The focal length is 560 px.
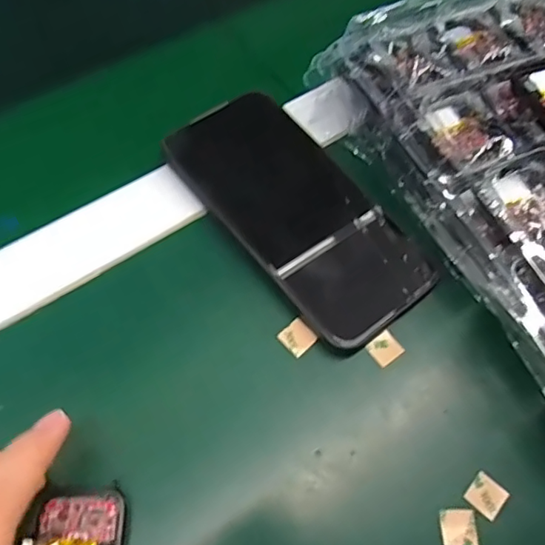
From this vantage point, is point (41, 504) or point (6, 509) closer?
point (6, 509)

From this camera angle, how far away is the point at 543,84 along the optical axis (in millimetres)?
306

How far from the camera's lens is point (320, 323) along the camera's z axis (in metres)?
0.282

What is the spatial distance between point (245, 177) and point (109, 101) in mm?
1536

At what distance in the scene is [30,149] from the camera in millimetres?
1658

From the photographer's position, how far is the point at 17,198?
5.449 ft

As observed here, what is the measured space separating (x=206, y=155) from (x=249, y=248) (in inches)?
2.55

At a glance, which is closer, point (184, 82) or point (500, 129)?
point (500, 129)

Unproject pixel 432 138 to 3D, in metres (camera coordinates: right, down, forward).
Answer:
(0.084, -0.070, 0.295)

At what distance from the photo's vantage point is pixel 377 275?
0.948 feet

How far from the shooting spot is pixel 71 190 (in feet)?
5.575

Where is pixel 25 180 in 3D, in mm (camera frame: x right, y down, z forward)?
(-742, -277, 1683)

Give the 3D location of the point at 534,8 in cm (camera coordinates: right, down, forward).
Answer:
(16.6, -16.7, 35.5)

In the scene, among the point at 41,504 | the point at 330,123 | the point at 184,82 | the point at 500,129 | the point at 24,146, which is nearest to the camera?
the point at 41,504

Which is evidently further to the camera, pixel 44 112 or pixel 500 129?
pixel 44 112

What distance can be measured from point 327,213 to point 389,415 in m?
0.113

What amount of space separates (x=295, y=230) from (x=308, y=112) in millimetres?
92

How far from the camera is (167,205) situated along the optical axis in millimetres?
313

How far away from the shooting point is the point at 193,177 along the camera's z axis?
31.4 cm

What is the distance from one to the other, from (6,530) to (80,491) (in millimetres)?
60

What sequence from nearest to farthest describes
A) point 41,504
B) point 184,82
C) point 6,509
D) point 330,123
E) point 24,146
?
point 6,509
point 41,504
point 330,123
point 24,146
point 184,82

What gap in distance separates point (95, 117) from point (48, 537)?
5.353ft

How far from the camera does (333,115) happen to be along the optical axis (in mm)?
344
